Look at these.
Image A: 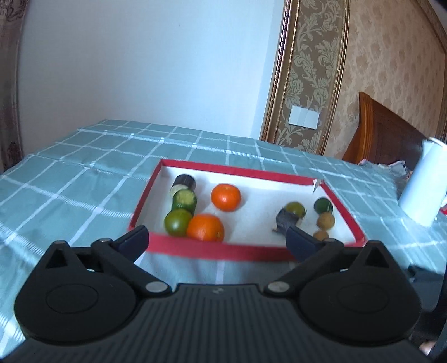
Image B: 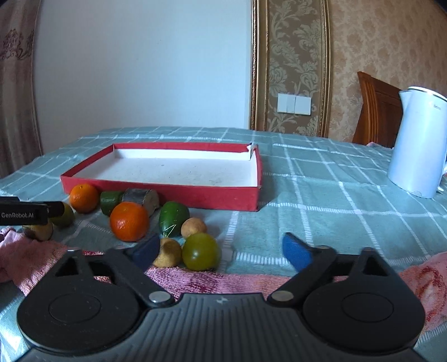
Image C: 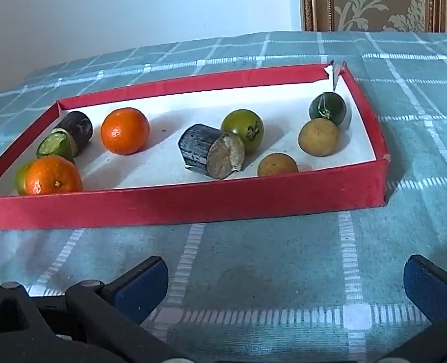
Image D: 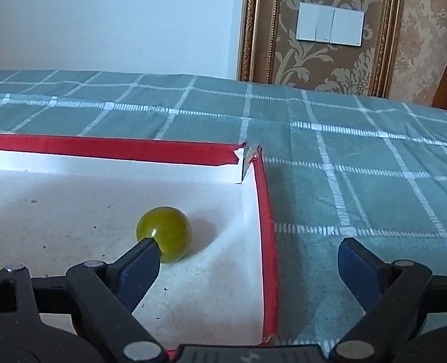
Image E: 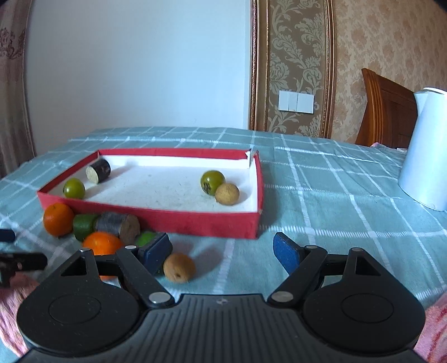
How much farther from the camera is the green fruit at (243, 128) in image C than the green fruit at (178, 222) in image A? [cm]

4.6

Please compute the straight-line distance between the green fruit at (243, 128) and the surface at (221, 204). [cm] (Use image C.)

7.8

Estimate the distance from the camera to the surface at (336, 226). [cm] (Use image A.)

30.9

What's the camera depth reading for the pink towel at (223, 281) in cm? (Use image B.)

14.8

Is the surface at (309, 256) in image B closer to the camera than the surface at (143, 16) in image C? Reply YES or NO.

YES

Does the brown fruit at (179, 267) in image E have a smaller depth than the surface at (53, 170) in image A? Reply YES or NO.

YES

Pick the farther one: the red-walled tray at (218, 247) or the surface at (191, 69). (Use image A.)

surface at (191, 69)

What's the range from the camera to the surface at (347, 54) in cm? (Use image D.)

81.5

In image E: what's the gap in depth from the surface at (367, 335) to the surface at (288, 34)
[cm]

65.6

